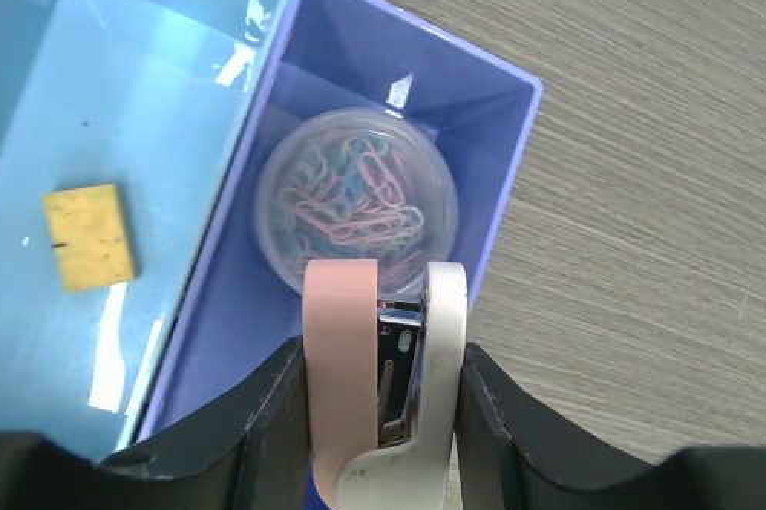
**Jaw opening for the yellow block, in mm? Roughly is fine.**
Around 22 mm.

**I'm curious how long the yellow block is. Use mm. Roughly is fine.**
Around 32 mm.

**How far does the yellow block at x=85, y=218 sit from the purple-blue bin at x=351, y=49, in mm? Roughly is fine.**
Around 100 mm.

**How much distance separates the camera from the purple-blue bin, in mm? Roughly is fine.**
Around 187 mm.

